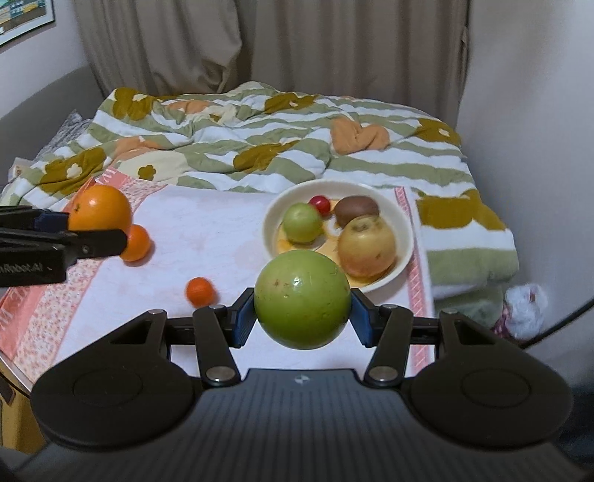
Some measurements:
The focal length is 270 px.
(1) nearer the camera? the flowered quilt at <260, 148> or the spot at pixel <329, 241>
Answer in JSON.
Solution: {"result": "spot at pixel <329, 241>"}
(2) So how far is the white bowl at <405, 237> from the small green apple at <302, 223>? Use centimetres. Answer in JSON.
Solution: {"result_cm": 13.7}
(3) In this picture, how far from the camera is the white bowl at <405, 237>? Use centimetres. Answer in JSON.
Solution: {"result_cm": 34.9}
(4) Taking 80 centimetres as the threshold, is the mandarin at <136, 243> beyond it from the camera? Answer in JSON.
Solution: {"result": false}
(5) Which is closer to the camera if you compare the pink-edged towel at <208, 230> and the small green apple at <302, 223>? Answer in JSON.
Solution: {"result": "small green apple"}
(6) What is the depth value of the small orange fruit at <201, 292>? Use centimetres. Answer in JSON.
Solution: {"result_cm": 29.7}
